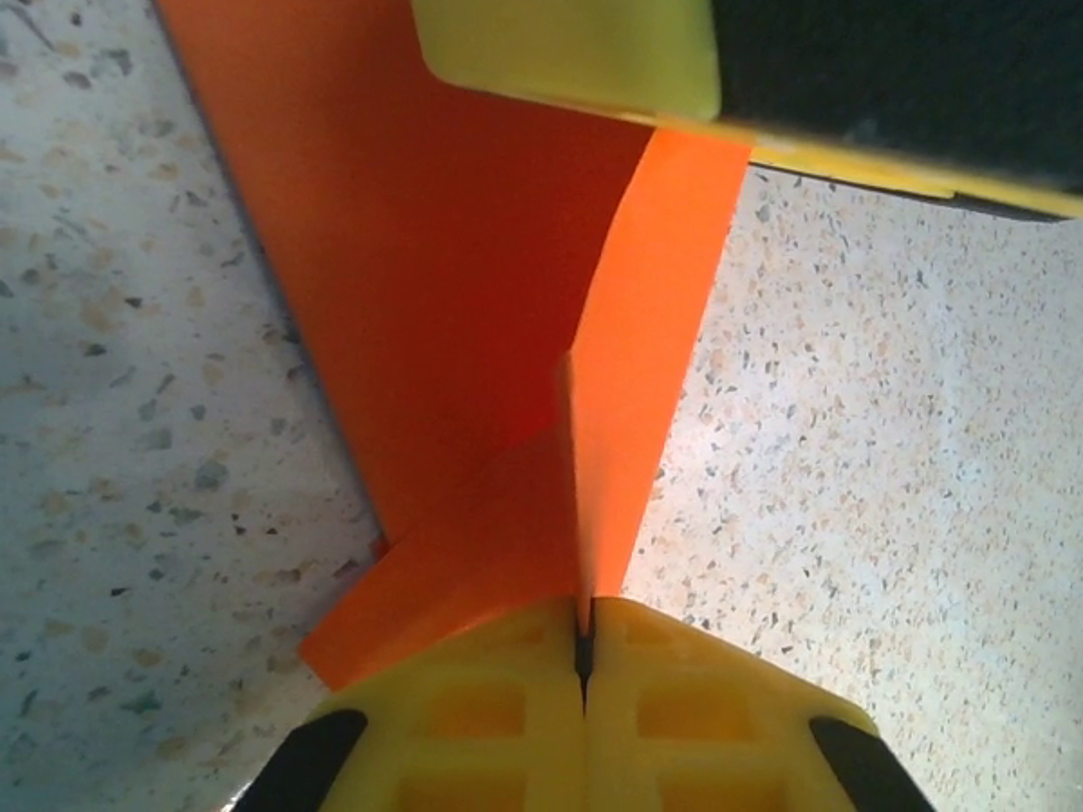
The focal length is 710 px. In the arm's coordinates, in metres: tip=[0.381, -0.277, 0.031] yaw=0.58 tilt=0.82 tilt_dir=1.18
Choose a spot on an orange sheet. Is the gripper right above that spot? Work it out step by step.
Orange sheet: at (439, 221)
Where the gripper would land: (539, 613)
Gap right in the picture ≈ -0.013 m
Gap up in the picture ≈ 0.055 m
Picture right, in the arm's axes = (cos(yaw), sin(yaw)) = (cos(0.58), sin(0.58)) = (0.836, 0.548)
Picture up, in the arm's axes = (-sin(yaw), cos(yaw)) = (-0.548, 0.836)
Move = gap right × picture right + gap up × picture up = -0.013 × (0.836, 0.548) + 0.055 × (-0.548, 0.836) = (-0.041, 0.039) m
Goal = tip + move = (0.381, -0.277) + (-0.041, 0.039) = (0.340, -0.238) m
Distance to move = √((-0.041)² + 0.039²) = 0.057 m
Lined up (within 0.02 m)? 0.057 ≥ 0.02, so no
